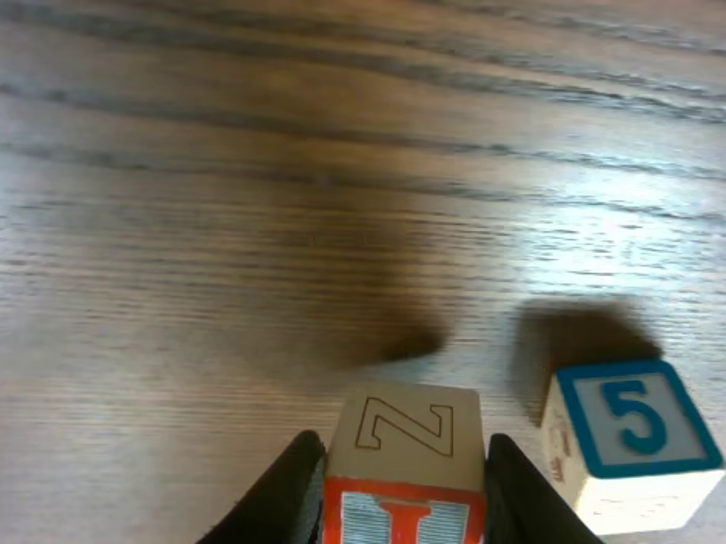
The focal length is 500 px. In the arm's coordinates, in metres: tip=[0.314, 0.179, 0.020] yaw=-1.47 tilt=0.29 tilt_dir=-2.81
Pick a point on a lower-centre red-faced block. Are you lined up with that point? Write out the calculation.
Lower-centre red-faced block: at (403, 484)
Going straight down, the gripper lands at: (399, 459)
Offset right in the picture ≈ 0.001 m
Offset up in the picture ≈ 0.009 m (measured parallel to the ground, though from here the point appears below the landing spot)
Picture right, in the arm's axes = (cos(yaw), sin(yaw)) = (cos(-1.47), sin(-1.47)) = (0.101, -0.995)
Picture up, in the arm's axes = (-sin(yaw), cos(yaw)) = (0.995, 0.101)
Move = offset right · picture right + offset up · picture up = 0.001 · (0.101, -0.995) + 0.009 · (0.995, 0.101) = (0.009, 0.000) m
Target = tip + move = (0.314, 0.179) + (0.009, 0.000) = (0.323, 0.179) m
Distance to move = √(0.009² + 0.000²) = 0.009 m
Lined up (within 0.02 m)? 0.009 < 0.02, so yes
